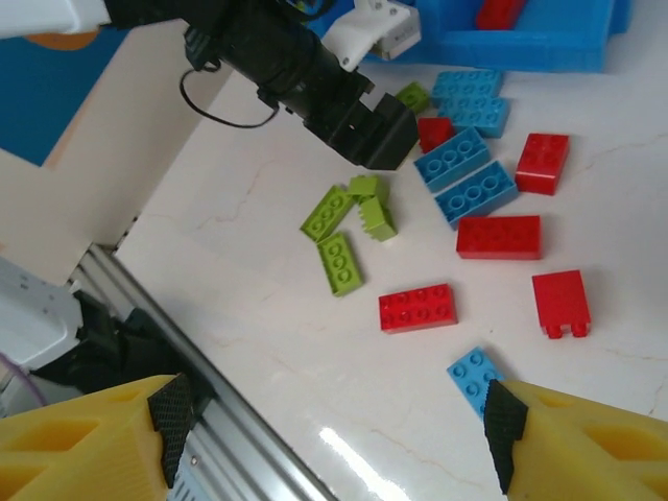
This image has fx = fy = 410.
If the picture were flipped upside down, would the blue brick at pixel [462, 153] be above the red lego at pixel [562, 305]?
no
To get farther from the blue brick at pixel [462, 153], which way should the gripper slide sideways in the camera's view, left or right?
left
